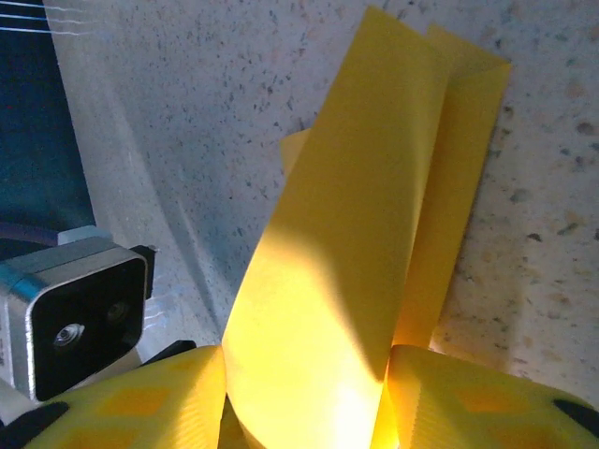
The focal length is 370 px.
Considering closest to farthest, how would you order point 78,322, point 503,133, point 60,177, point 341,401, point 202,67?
point 503,133 < point 341,401 < point 78,322 < point 202,67 < point 60,177

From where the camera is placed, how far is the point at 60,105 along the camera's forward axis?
0.612m

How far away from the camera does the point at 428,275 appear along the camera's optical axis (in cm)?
8.6

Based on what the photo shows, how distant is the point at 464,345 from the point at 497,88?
0.187 ft

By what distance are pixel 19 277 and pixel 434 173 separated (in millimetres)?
118

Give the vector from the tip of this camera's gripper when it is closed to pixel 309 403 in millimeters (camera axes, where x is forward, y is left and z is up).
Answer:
(3, -1, -11)

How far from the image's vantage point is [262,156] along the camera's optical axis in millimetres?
140

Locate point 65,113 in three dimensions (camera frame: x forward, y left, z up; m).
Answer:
(0.618, 0.400, 0.195)

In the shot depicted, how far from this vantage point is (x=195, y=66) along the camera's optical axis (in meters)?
0.170

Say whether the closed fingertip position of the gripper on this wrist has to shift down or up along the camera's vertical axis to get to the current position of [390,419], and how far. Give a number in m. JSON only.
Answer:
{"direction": "down", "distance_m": 0.017}

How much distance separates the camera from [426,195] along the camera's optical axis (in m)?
0.083

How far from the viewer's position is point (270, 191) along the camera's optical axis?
0.140 meters

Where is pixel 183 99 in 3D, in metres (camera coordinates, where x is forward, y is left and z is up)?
(0.189, 0.061, 0.067)

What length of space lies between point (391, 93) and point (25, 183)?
0.706 m

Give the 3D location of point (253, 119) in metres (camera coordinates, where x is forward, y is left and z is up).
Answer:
(0.139, 0.018, 0.041)

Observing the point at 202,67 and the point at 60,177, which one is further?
the point at 60,177

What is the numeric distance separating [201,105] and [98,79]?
0.243m

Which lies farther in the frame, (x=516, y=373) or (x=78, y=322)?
(x=78, y=322)

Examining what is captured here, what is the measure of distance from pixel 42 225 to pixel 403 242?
0.706 m

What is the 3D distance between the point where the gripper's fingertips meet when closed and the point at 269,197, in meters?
0.069

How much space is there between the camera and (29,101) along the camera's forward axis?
0.589 metres

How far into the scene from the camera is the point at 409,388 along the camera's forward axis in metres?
0.077

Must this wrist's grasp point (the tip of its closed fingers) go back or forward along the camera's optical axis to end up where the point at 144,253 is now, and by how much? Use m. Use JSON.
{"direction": "forward", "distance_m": 0.046}

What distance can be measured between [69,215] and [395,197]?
703 millimetres

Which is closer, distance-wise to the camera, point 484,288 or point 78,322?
point 484,288

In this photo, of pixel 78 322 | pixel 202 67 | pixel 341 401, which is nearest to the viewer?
pixel 341 401

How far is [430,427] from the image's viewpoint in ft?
0.214
